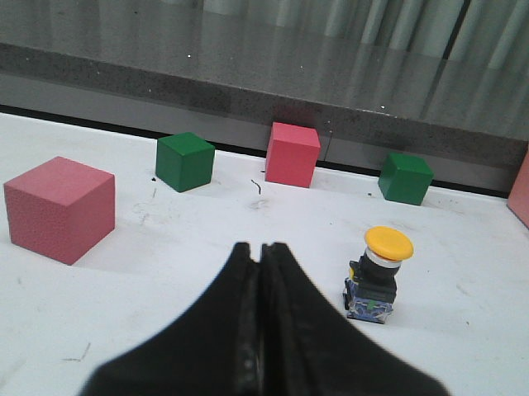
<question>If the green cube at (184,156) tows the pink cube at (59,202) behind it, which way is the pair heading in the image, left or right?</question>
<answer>right</answer>
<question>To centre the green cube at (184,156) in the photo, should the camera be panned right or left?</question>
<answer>left</answer>
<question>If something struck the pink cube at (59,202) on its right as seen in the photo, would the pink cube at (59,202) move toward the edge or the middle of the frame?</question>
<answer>the edge</answer>
